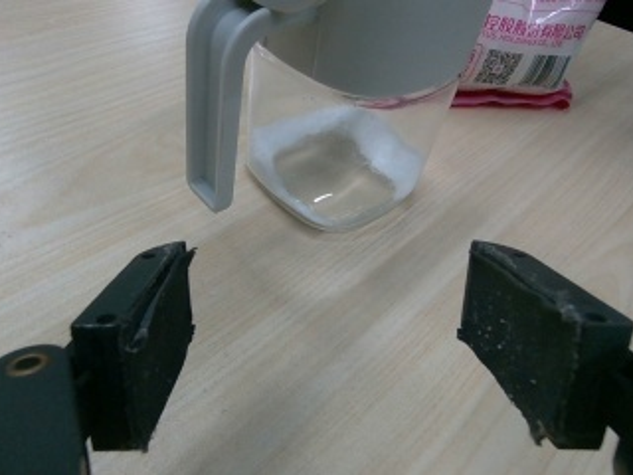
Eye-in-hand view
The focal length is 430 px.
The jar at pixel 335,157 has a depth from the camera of 16.2 cm.
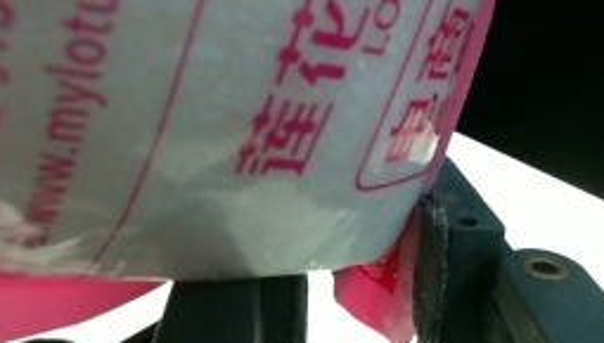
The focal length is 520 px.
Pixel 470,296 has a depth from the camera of 7.7 cm.
